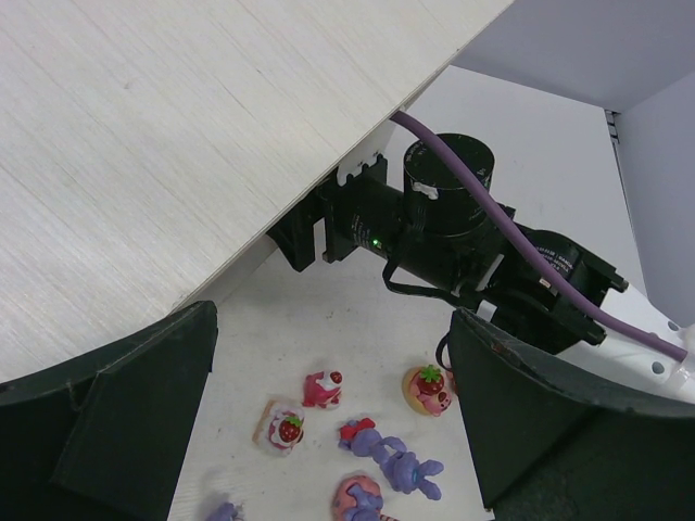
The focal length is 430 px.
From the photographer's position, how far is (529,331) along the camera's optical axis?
28.3cm

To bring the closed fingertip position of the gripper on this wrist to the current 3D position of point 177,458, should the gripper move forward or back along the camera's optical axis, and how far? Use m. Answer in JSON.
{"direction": "back", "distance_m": 0.032}

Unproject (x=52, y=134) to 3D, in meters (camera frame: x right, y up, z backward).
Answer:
(-0.095, 0.043, -0.137)

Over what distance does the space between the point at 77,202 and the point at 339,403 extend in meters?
0.412

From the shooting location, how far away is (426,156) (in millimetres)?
264

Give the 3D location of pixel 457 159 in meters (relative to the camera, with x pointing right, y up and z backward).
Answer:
(0.066, 0.062, -0.249)

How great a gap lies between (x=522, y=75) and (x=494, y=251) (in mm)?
644

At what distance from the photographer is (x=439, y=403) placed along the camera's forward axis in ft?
1.700

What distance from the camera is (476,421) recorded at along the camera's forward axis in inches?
4.57

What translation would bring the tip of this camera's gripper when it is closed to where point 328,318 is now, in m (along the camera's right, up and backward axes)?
(-0.016, -0.048, -0.380)

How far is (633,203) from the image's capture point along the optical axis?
880mm

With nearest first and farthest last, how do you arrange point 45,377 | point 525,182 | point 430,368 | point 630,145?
1. point 45,377
2. point 430,368
3. point 525,182
4. point 630,145

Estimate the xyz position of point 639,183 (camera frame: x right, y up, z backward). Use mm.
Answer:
(607, 169, -873)

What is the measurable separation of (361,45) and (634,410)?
187 millimetres

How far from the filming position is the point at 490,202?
250 mm

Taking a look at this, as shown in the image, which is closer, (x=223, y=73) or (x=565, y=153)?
(x=223, y=73)

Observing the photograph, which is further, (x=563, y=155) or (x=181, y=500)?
(x=563, y=155)

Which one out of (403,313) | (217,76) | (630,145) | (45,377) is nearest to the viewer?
(45,377)

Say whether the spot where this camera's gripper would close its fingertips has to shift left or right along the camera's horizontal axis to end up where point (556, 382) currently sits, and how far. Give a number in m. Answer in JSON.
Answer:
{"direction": "right", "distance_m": 0.045}

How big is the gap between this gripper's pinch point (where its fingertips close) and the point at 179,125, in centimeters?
8.8

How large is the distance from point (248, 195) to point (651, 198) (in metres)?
0.954

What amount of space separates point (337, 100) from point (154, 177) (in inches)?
3.29

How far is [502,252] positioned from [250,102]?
20.7 centimetres

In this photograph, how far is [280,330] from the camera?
50.2 cm

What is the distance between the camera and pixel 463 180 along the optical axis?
24.8 centimetres

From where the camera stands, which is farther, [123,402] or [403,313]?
[403,313]

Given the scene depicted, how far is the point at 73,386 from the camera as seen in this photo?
0.076 m
